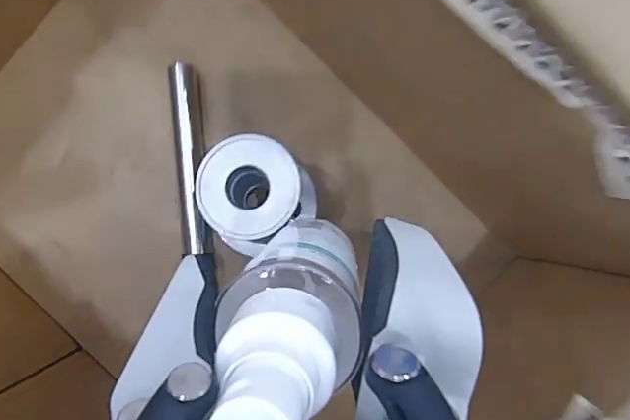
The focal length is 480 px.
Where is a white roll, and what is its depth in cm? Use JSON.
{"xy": [253, 185], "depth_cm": 21.5}
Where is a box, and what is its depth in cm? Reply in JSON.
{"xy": [603, 4], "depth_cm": 10.9}
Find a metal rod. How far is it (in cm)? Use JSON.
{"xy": [183, 80], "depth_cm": 25.8}
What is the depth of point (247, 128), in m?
0.268
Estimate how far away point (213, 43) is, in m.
0.265
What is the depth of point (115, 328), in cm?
27.7
